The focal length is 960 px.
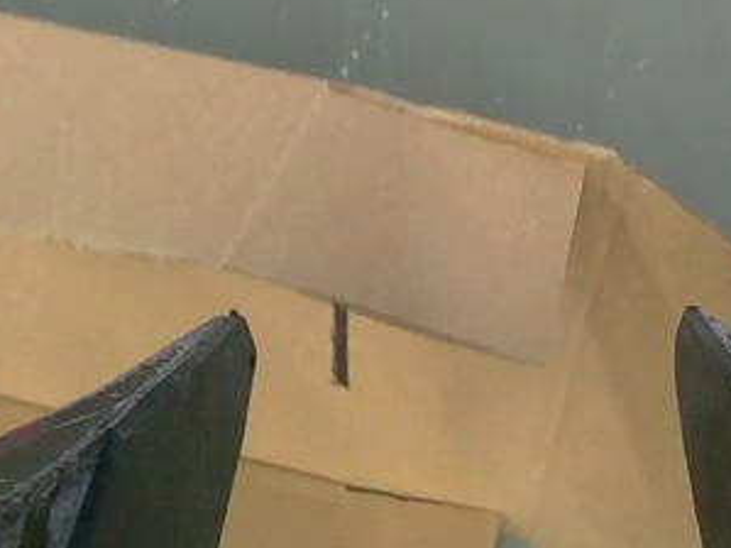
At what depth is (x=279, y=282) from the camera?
6.86 inches

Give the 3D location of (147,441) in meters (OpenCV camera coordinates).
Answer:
(-0.022, 0.017, 0.106)

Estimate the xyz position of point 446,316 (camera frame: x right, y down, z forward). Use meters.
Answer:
(0.015, 0.008, 0.176)

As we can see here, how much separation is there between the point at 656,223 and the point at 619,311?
3.2cm

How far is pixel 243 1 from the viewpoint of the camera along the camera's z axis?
1.257 ft

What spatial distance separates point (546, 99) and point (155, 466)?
11.03 inches

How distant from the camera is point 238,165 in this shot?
0.188m

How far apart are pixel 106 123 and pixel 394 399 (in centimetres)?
13.9

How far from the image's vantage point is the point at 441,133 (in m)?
0.198

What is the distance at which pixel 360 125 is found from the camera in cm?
19.7

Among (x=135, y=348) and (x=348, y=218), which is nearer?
(x=348, y=218)

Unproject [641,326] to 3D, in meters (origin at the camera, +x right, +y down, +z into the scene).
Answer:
(0.068, 0.013, 0.231)

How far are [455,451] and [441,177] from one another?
139 mm

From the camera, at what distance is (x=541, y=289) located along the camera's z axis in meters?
0.183

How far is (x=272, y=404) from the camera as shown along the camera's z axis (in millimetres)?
321

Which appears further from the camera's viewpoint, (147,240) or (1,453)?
(147,240)

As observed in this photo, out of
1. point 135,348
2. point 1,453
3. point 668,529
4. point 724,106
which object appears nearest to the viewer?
point 1,453

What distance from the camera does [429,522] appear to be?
0.328 metres

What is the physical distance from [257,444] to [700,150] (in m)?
0.192

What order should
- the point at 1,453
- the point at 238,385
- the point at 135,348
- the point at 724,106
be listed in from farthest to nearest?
the point at 724,106, the point at 135,348, the point at 238,385, the point at 1,453

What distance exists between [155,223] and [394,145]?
50 millimetres

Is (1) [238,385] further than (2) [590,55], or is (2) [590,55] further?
(2) [590,55]

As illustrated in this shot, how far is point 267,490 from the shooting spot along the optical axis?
1.121 feet
